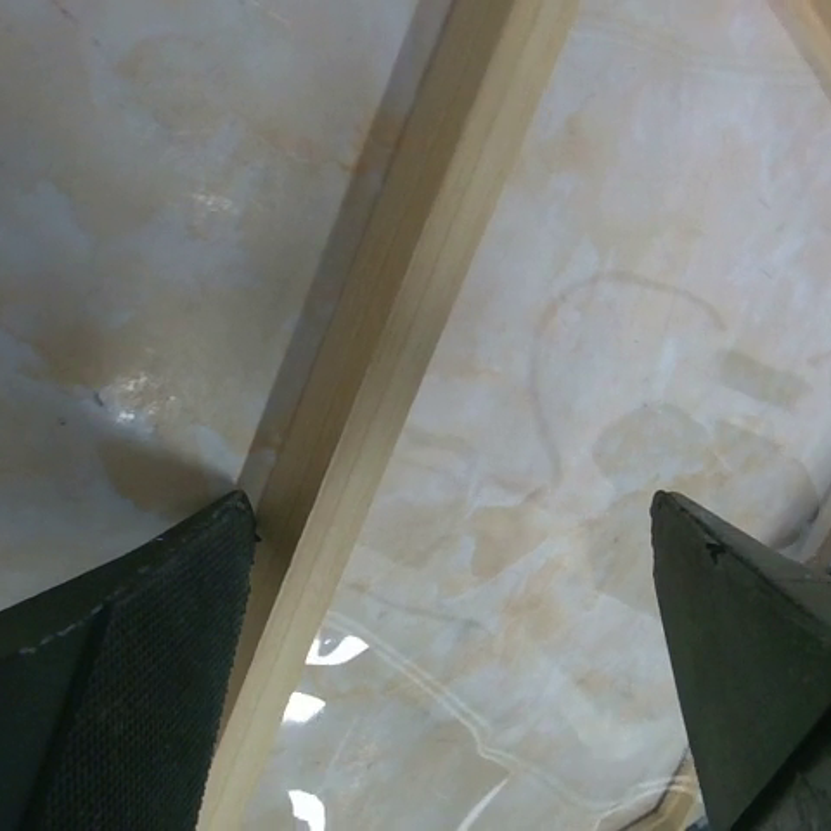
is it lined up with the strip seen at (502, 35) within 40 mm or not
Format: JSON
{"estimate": false}

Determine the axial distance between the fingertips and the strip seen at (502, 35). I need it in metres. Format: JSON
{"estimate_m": 0.07}

